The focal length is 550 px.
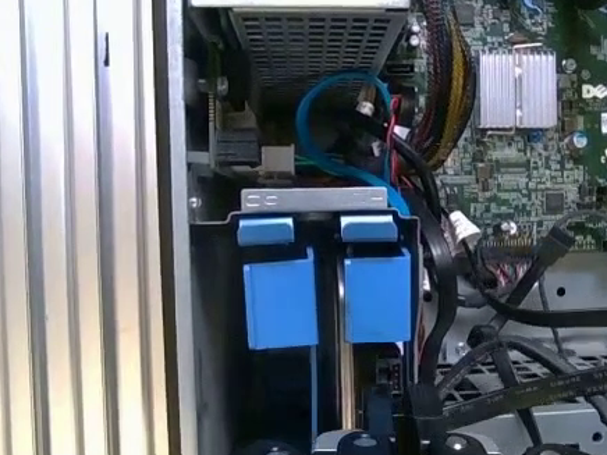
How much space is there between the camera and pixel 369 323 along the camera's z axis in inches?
6.54

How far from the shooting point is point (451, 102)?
0.229m

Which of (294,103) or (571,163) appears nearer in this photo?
(294,103)

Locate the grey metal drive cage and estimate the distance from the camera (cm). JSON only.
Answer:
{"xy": [313, 198], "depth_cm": 16.6}

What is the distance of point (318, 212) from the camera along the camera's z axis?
0.167m

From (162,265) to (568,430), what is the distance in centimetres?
18.6

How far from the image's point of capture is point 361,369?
0.567ft

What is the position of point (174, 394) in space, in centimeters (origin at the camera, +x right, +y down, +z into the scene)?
(-3.6, 4.7, 15.6)

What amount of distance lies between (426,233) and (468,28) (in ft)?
0.502

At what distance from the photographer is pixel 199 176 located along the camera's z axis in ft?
0.584

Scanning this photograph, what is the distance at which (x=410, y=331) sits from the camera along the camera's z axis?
0.551 ft

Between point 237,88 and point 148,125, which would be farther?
point 148,125

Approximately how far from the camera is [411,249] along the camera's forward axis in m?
0.169

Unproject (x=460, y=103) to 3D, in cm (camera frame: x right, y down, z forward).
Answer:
(6.6, -5.3, 22.9)

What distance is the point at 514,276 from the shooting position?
297 mm

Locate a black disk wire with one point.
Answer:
(444, 297)

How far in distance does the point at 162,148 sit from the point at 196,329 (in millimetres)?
52

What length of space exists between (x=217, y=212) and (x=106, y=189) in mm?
153

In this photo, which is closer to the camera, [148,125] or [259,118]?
[259,118]
